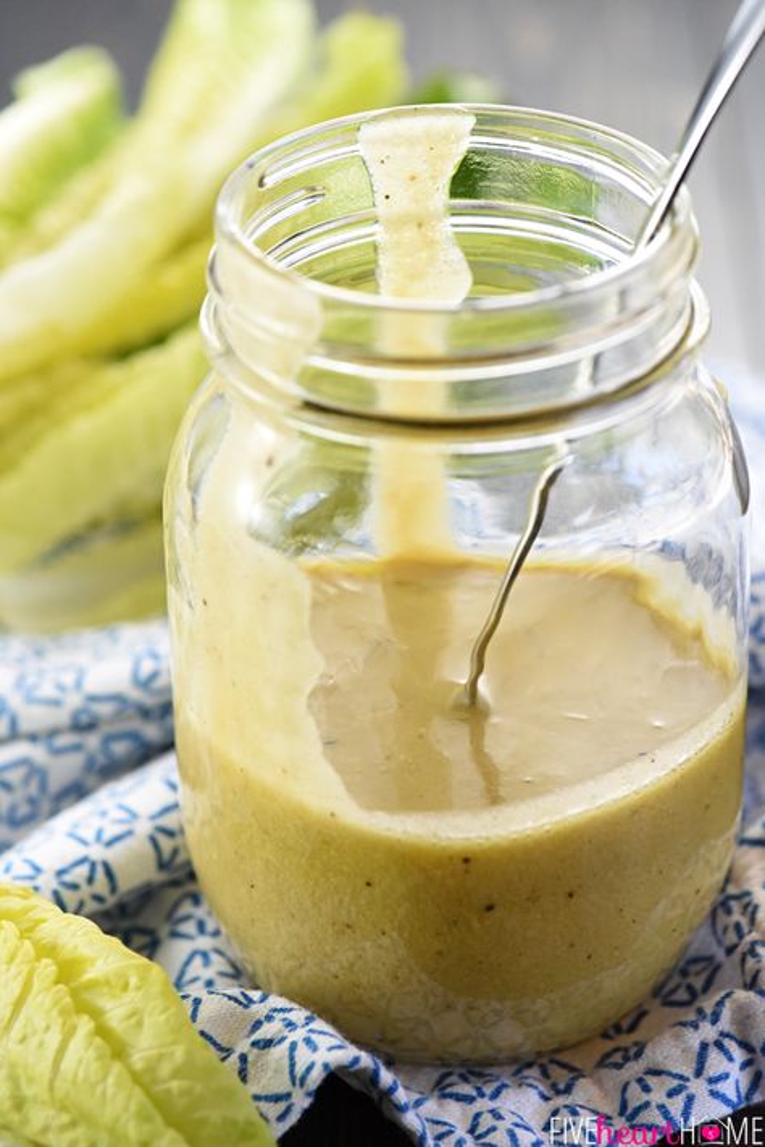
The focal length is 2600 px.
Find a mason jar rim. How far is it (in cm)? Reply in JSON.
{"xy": [493, 322], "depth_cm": 34.9}
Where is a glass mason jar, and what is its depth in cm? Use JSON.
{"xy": [404, 585], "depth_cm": 40.0}
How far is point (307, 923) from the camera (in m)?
0.394
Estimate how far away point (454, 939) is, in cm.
38.5
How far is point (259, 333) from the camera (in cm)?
36.2
